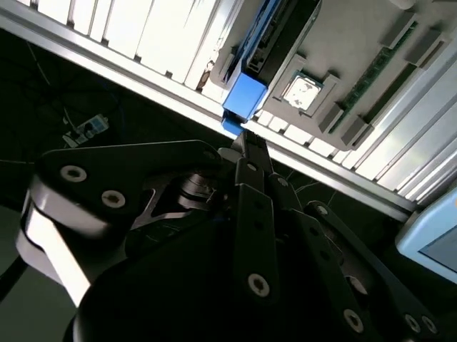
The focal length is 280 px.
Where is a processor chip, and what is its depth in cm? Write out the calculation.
Location: (302, 90)
Opposite edges: (292, 106), (310, 79)
Size in pixels = √((310 − 292)² + (106 − 79)²) = 32 px
Real size ≈ 3.5 cm
Depth = focal length × real size / size in pixels = 280 × 3.5 / 32 = 30.6 cm
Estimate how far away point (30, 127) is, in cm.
129.0
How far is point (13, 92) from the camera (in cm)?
121.3
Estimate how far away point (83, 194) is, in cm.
6.9
